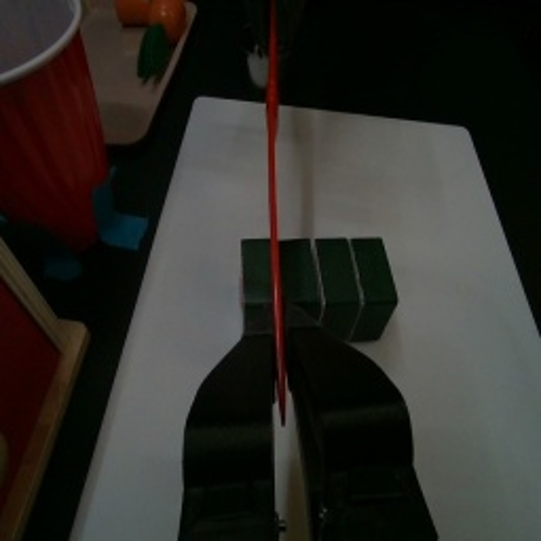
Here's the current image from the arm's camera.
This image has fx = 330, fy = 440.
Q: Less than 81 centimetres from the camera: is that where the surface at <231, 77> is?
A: yes
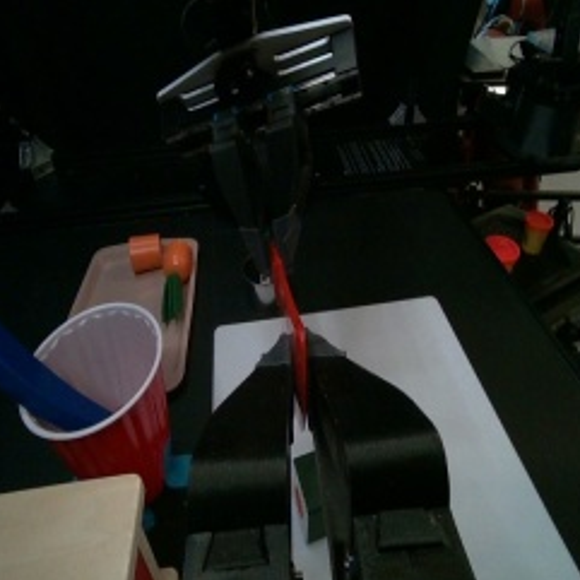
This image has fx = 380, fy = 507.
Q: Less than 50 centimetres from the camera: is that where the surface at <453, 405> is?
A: yes
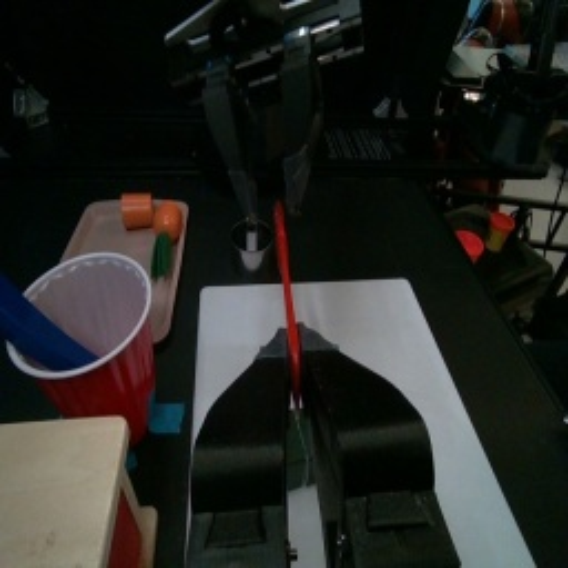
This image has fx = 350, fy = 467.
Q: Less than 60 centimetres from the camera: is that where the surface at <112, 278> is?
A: yes
